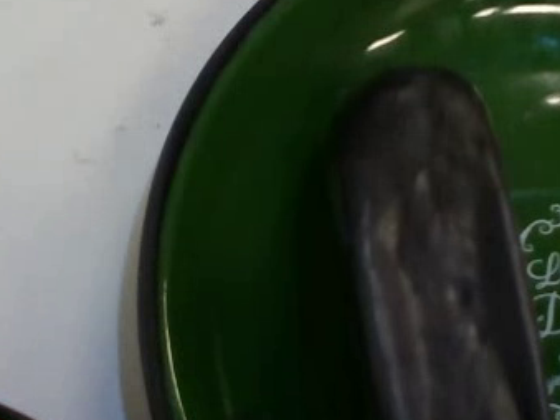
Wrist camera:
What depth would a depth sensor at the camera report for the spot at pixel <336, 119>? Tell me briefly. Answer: I'd estimate 25.2 cm.
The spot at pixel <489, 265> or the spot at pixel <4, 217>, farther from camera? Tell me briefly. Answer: The spot at pixel <4, 217>, by depth.
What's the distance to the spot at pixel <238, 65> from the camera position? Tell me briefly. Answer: It's about 25.3 cm away.
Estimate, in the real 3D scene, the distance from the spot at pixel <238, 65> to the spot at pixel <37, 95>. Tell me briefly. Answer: 6.1 cm
